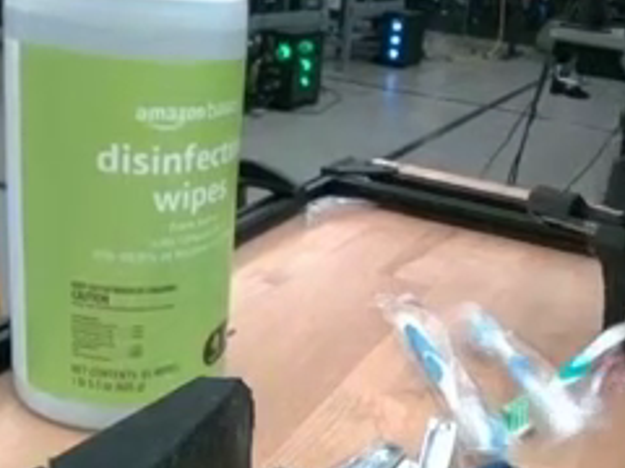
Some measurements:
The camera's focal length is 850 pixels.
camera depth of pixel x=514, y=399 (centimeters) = 48.1
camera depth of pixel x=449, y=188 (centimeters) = 83.2
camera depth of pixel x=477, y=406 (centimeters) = 44.3
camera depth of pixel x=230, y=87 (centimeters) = 39.6
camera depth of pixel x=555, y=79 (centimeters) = 141.5
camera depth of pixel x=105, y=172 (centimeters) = 37.6
